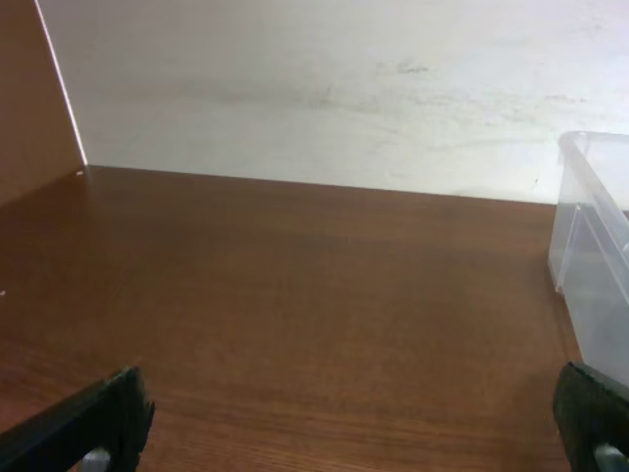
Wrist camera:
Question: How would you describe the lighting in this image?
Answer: The light is uneven, with the wall brighter towards the right and the left side dimmer.

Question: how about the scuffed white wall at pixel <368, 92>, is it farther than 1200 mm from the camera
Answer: No

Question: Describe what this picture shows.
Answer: A gripper's dark fingers reach over a mostly empty brown wooden surface, with a clear plastic bin at the right and a marked whitish wall behind.

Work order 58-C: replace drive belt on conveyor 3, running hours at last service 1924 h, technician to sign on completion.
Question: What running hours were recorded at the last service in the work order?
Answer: 1924 h

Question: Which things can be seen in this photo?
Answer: A brown wooden surface, a pale wall, part of a clear plastic container, a brown panel and two dark gripper fingers.

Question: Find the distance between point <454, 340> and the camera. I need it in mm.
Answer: Point <454, 340> sits about 348 mm away.

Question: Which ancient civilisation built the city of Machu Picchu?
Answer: The Inca

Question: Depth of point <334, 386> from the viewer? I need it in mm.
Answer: I'd estimate 314 mm.

